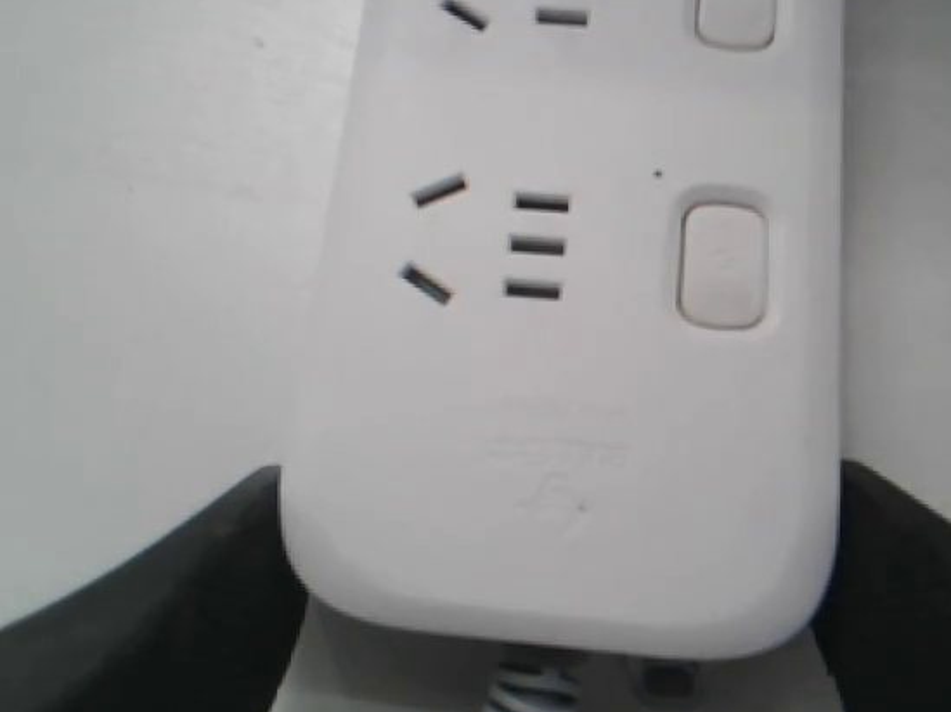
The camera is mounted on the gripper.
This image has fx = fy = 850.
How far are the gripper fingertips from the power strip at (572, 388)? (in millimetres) 26
